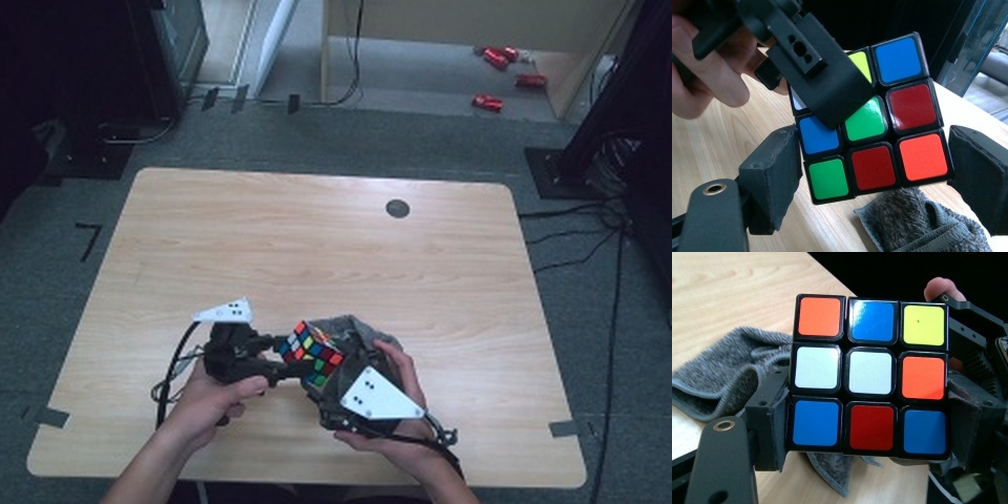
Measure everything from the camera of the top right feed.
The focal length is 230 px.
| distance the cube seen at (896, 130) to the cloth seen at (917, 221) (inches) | 4 |
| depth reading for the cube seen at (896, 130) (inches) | 3 |
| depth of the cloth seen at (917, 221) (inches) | 6 |
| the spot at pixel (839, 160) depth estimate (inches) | 4 |
